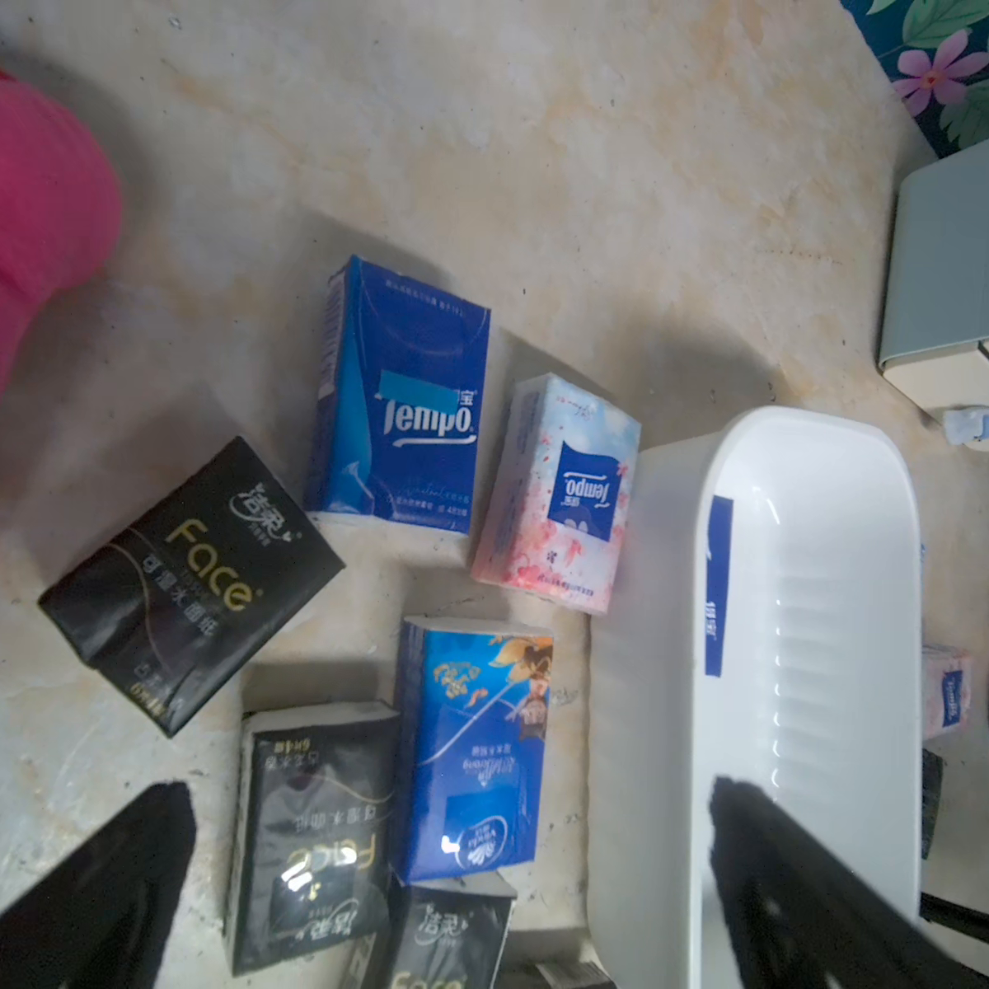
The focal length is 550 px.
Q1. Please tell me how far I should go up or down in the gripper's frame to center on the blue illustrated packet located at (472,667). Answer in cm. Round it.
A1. Down: 4 cm.

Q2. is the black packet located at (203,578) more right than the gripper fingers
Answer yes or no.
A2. No.

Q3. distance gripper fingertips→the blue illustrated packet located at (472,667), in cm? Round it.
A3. 9 cm.

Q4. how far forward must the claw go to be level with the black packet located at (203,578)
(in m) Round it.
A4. 0.06 m.

